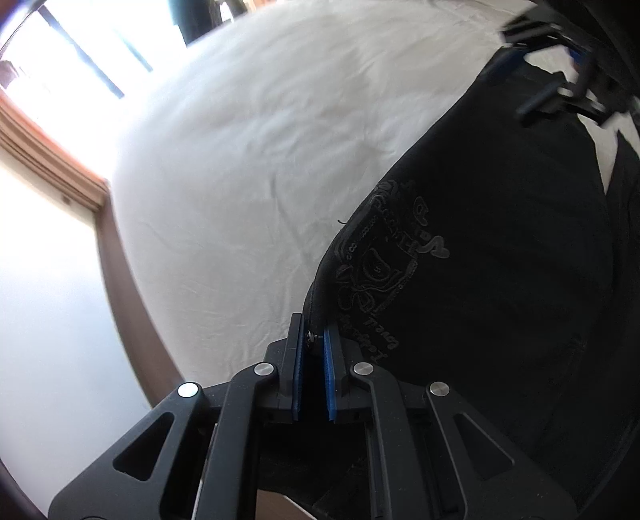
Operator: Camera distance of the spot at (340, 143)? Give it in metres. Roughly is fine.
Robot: 0.22 metres
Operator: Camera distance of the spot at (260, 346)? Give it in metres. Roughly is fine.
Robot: 0.18 metres
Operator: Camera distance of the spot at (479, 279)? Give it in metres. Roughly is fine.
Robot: 0.13 metres
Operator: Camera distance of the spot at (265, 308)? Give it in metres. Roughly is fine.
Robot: 0.19 metres
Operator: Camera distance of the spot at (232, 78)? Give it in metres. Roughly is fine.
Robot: 0.36 metres
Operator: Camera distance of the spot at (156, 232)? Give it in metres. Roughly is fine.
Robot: 0.25 metres
